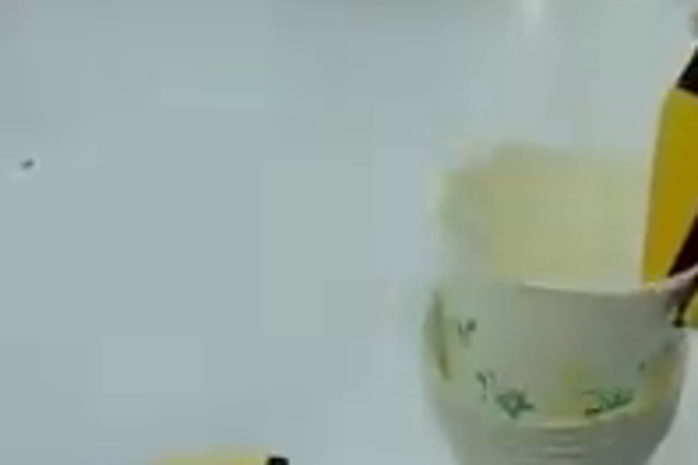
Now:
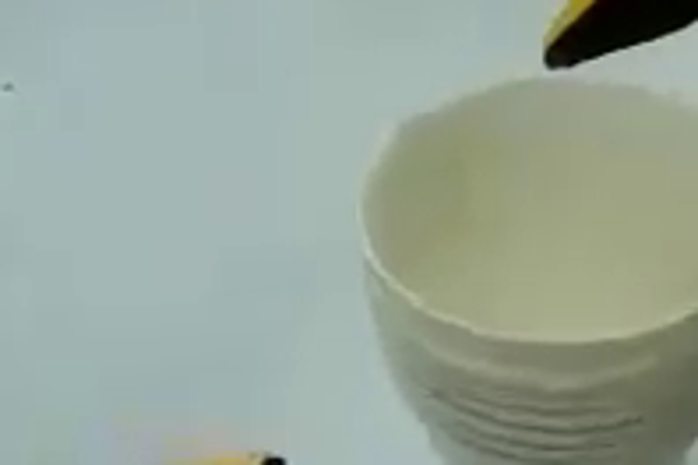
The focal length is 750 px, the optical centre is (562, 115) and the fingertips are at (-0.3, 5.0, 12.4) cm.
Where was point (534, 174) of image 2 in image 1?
[544, 225]
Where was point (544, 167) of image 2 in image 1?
[552, 219]
